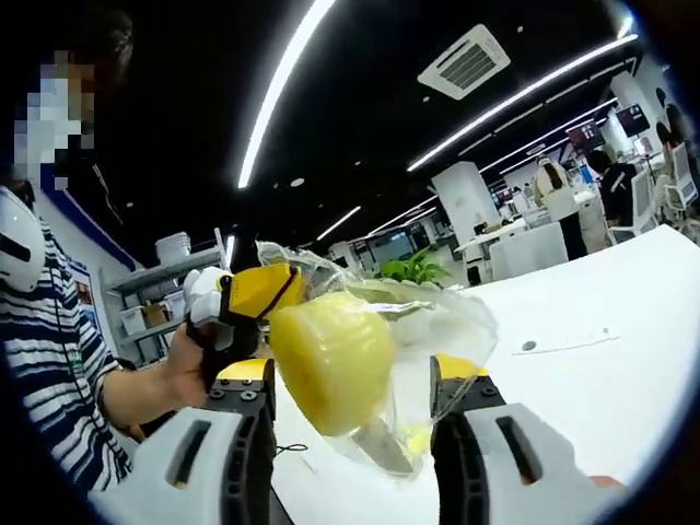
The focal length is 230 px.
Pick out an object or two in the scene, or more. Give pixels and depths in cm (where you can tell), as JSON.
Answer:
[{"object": "yellow block", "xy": [331, 356], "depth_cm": 8.9}, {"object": "clear bag", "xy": [438, 339]}, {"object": "white table", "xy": [613, 360]}]

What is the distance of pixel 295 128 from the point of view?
2205 mm

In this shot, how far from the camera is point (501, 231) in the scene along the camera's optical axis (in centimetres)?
273.2

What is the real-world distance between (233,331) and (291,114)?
2.422 meters

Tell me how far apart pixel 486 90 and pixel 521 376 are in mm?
3498

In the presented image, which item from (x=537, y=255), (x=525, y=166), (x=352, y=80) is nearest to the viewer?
(x=537, y=255)

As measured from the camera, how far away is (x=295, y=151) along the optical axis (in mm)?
2641

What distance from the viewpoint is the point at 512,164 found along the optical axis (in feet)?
13.654

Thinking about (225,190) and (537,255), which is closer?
(537,255)

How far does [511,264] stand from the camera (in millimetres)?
980

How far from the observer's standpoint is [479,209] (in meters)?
4.467

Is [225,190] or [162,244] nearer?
[162,244]

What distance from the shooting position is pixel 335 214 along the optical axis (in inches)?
201.24

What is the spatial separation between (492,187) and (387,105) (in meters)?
3.923

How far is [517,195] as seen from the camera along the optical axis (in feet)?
12.772

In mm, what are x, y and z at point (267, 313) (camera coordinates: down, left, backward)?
(35, 54, -137)

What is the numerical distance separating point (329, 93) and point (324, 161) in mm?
1296

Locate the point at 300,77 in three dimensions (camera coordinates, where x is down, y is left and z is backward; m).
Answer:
(-1.566, 0.450, -1.495)
